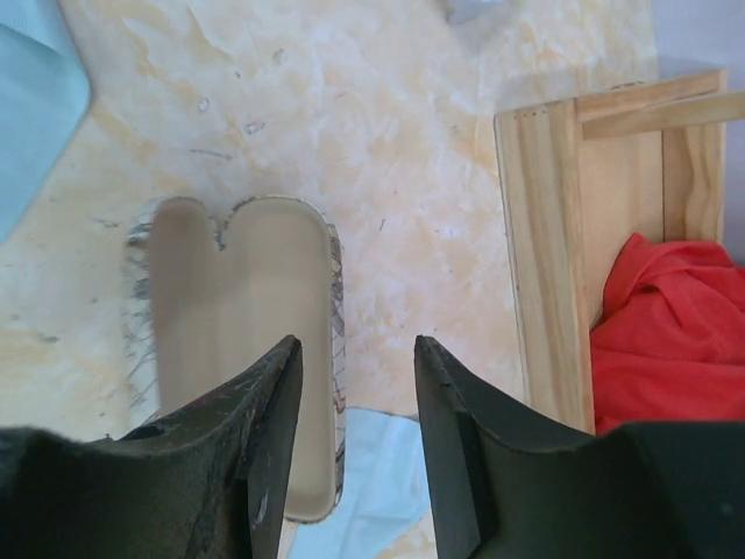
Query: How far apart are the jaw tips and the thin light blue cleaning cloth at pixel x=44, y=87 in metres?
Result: 0.16m
